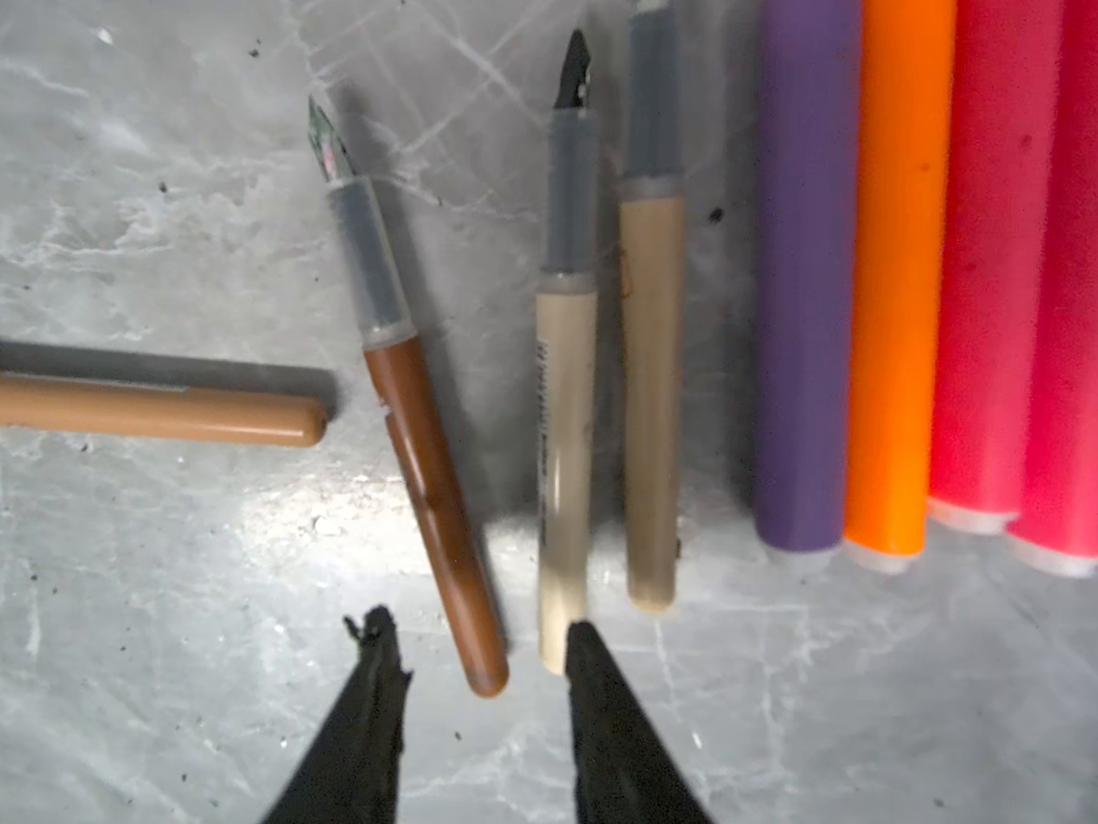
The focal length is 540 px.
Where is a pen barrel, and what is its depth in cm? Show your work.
Pixel: (400, 375)
Edge pixels: (391, 345), (490, 696)
Apparent size = sqrt((490 - 391)**2 + (696 - 345)**2) = 365 px
Real size ~ 7.8 cm
Depth = focal length * real size / apparent size = 540 * 7.8 / 365 = 11.5 cm
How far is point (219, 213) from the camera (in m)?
0.114
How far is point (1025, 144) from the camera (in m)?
0.084
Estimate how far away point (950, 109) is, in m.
0.087
